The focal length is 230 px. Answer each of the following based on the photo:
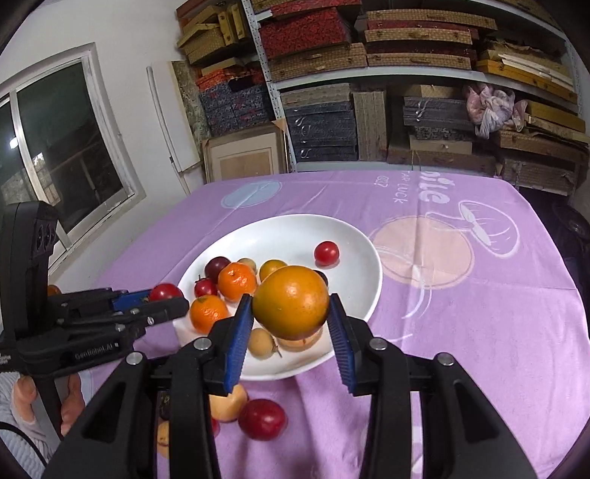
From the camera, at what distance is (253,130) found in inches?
50.15

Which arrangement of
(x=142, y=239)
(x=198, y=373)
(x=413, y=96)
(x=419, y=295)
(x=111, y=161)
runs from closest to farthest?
(x=198, y=373), (x=419, y=295), (x=142, y=239), (x=413, y=96), (x=111, y=161)

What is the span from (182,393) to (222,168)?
1.563 meters

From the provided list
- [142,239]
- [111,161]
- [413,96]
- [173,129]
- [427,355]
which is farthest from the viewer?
[173,129]

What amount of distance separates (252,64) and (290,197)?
1651mm

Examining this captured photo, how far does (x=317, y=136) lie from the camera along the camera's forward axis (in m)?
1.241

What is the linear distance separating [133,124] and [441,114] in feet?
5.639

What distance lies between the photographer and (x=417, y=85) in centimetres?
84.8

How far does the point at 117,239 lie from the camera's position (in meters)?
1.065

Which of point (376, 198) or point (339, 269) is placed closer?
point (339, 269)

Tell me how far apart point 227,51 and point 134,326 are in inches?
68.59

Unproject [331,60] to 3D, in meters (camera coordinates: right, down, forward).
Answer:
(0.186, -0.890, 0.891)

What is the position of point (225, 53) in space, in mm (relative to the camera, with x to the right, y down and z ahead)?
(-477, -1311, 1186)

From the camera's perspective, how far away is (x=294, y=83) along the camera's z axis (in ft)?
3.489

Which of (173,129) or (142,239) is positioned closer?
(142,239)

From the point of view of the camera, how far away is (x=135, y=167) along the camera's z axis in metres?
1.122

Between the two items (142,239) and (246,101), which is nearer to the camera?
(142,239)

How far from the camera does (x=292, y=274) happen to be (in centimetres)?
11.3

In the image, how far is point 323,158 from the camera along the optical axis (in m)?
1.318

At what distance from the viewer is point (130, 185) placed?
1.176 metres

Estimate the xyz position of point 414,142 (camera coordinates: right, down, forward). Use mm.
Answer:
(610, -495, 992)

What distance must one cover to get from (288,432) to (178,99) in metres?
1.764

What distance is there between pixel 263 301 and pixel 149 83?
167.6 centimetres
